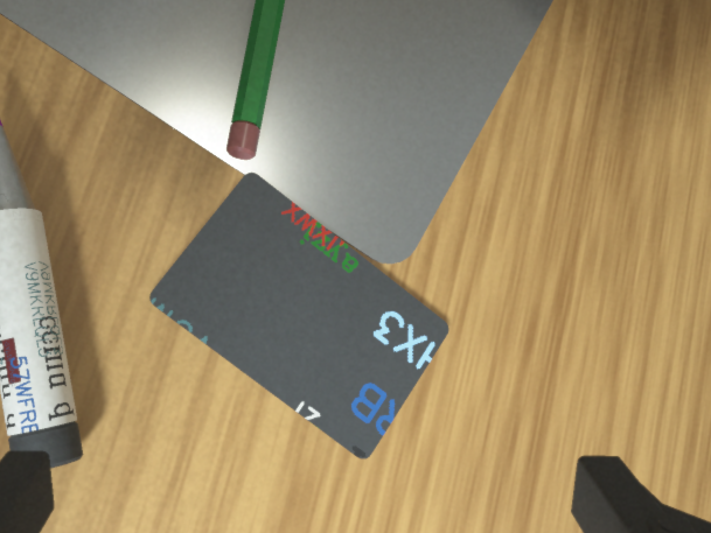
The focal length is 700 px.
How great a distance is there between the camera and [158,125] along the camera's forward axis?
0.221 m

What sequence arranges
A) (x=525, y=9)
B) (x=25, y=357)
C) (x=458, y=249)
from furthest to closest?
1. (x=525, y=9)
2. (x=458, y=249)
3. (x=25, y=357)

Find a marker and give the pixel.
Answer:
(22,306)

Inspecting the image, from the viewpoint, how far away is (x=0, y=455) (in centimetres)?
19.1

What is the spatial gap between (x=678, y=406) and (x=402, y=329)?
11.2 cm

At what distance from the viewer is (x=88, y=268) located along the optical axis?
0.207 m

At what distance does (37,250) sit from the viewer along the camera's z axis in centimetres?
18.9

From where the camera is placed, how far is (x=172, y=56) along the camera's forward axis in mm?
225

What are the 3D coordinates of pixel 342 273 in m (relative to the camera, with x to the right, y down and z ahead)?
(-0.004, 0.002, 0.231)

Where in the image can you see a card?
(301,314)

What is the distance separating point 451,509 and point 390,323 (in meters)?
0.063

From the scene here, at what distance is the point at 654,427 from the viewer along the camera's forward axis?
26.0 cm

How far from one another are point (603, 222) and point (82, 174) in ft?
0.608

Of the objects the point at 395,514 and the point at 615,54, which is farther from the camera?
the point at 615,54

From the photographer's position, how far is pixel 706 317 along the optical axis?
276 millimetres

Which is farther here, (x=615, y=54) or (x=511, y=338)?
(x=615, y=54)

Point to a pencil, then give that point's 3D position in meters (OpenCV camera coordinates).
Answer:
[256,74], at (-0.032, -0.062, 0.224)

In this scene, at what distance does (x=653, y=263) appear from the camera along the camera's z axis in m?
0.272

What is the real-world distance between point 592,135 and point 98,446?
0.207 meters

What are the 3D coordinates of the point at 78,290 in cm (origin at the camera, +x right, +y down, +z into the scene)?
(-8.3, 0.7, 20.5)
